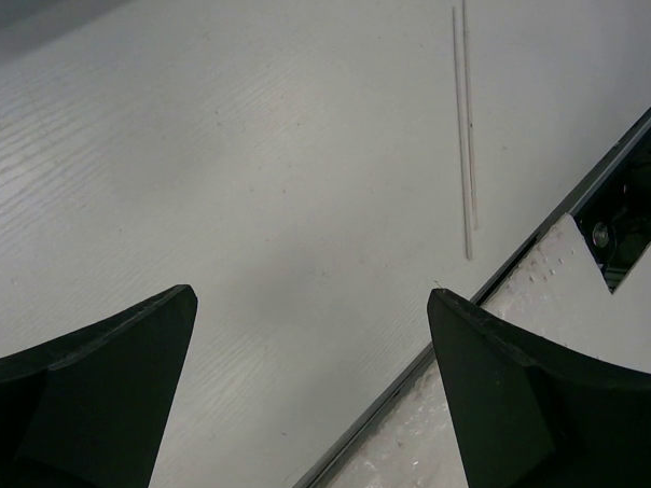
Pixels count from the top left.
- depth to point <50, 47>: 25.9 centimeters
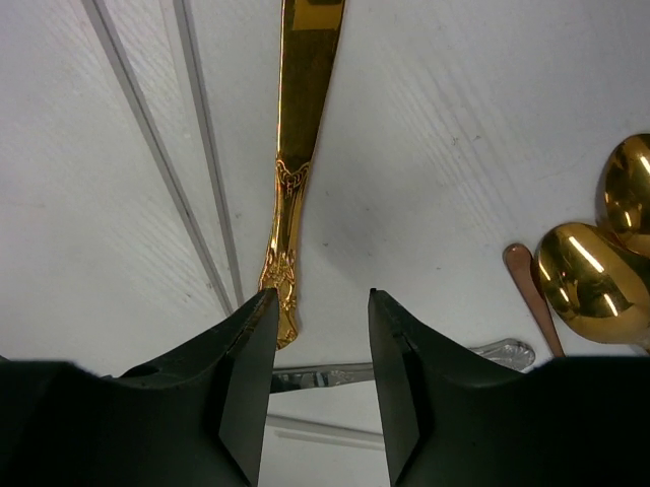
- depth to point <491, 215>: 16.7 centimeters
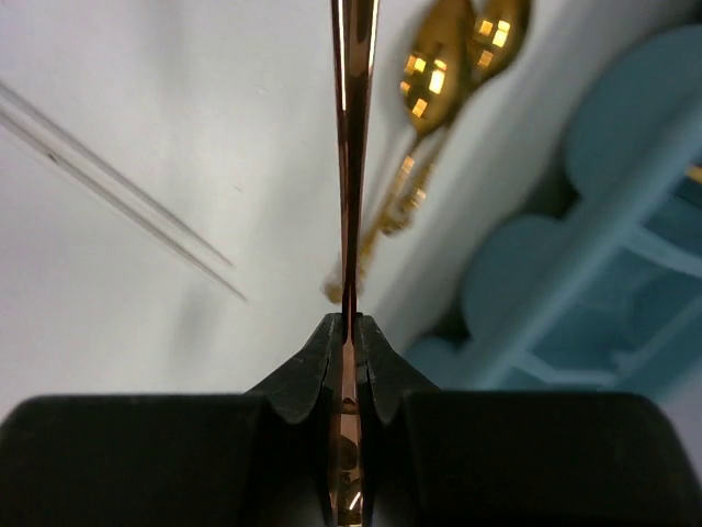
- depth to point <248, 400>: 3.4 centimeters
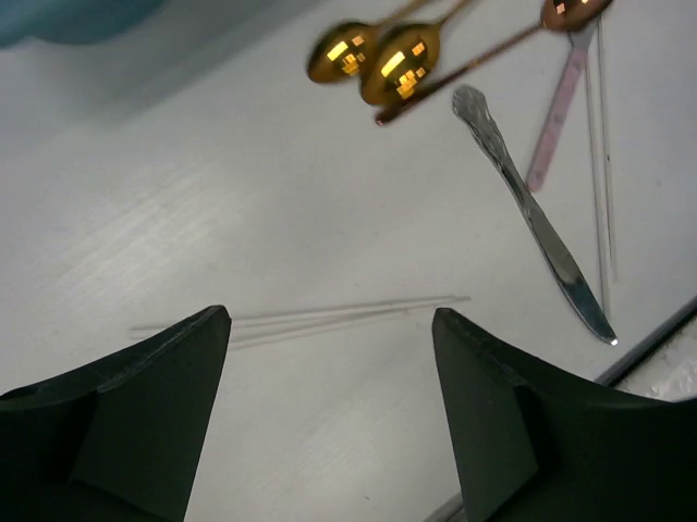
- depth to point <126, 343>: 29.3 centimeters
